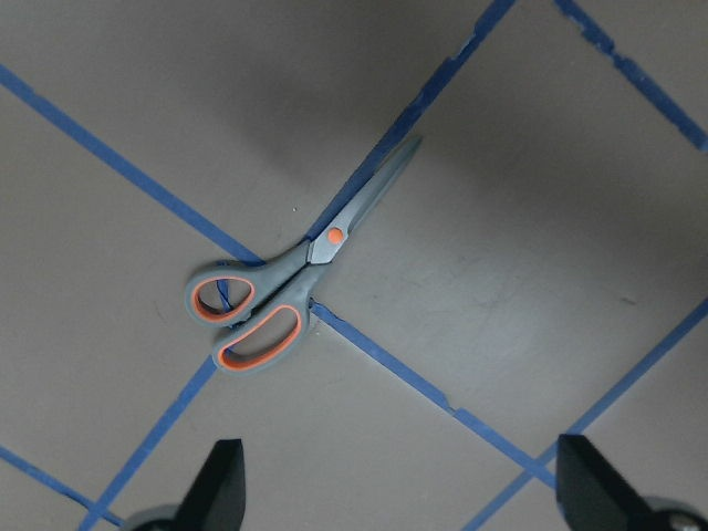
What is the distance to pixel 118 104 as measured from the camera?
26.7 centimetres

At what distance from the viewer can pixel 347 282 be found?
29.9cm

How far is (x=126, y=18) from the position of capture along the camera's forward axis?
0.838 ft

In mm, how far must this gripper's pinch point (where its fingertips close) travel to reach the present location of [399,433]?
178

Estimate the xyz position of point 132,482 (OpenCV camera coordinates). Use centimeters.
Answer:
(-14.9, 14.4, 33.7)

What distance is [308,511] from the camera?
347 mm

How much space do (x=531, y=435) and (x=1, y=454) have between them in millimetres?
343

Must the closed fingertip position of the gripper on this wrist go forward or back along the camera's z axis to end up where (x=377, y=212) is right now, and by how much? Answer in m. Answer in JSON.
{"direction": "forward", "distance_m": 0.127}

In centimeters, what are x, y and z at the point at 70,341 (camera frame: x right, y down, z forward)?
(-17.3, 4.6, 30.6)

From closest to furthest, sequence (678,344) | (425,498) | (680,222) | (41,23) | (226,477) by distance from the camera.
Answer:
(226,477) → (41,23) → (680,222) → (678,344) → (425,498)

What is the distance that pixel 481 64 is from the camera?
0.27 metres

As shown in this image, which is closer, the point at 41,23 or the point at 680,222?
the point at 41,23

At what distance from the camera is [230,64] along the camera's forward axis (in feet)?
0.86

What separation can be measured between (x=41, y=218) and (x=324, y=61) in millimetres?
179

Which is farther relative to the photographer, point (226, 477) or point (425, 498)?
point (425, 498)

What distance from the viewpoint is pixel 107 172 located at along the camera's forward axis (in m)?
0.28

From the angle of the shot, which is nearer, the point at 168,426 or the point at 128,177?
the point at 128,177

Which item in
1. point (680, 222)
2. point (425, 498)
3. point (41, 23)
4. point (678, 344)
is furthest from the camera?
point (425, 498)

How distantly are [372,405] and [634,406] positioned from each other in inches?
6.65

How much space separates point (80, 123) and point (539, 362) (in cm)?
29.6

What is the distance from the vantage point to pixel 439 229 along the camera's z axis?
0.29m

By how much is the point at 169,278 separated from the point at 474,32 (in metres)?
0.21

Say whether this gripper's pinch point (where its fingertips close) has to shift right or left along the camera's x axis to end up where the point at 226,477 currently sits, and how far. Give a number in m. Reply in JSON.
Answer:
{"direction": "left", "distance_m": 0.044}

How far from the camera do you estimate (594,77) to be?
0.27 metres

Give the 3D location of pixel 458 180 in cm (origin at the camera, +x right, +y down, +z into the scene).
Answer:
(5.5, -4.6, 28.4)

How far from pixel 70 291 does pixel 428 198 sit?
8.41 inches

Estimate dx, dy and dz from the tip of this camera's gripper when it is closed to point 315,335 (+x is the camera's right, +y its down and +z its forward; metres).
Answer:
(-0.038, -0.016, 0.146)
